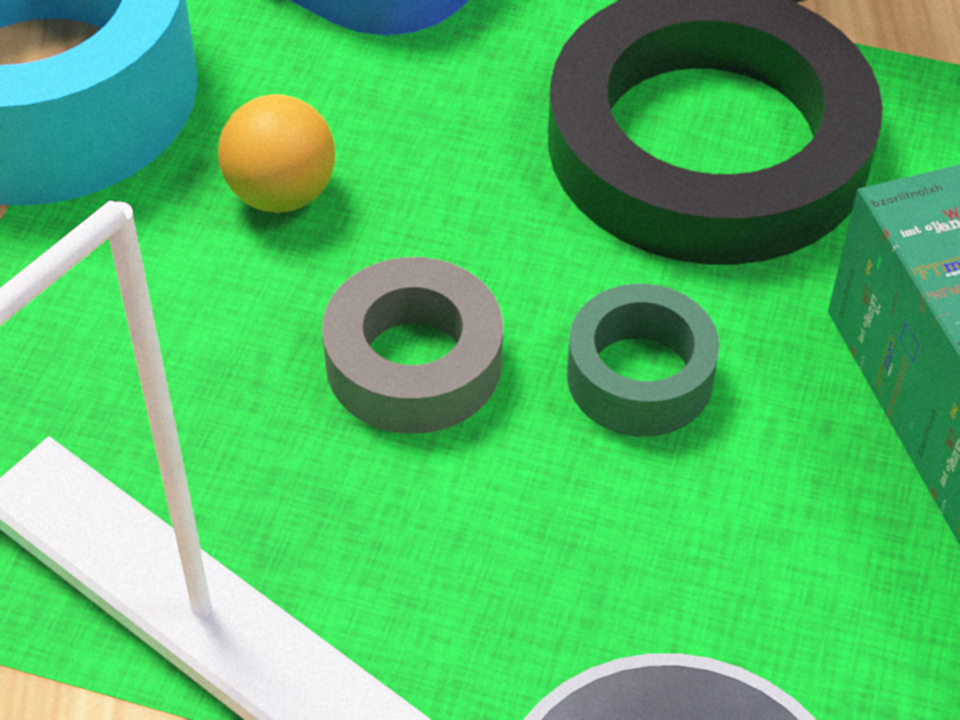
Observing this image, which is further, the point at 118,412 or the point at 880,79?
the point at 880,79

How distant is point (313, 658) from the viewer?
1.760 ft

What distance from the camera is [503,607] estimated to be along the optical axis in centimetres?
56.1

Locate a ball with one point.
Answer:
(277, 153)

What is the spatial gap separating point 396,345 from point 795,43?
18.6 centimetres

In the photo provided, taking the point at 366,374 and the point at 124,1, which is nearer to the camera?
the point at 366,374

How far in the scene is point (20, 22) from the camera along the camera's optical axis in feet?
2.346

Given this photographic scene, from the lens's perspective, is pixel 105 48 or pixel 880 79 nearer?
pixel 105 48

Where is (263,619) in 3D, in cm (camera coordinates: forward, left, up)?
(54.4, 6.2, -7.5)

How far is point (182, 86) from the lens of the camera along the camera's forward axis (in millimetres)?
671

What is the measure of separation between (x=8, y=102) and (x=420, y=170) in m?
0.143

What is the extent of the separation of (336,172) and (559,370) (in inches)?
4.58

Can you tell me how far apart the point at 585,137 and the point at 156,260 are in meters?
0.152

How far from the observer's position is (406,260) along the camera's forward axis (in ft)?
2.028

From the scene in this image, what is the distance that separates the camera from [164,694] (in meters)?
0.542

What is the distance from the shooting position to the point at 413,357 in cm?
61.8

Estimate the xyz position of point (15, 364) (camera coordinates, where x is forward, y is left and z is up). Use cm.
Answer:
(61.5, 15.1, -0.1)

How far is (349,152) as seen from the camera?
2.211 feet
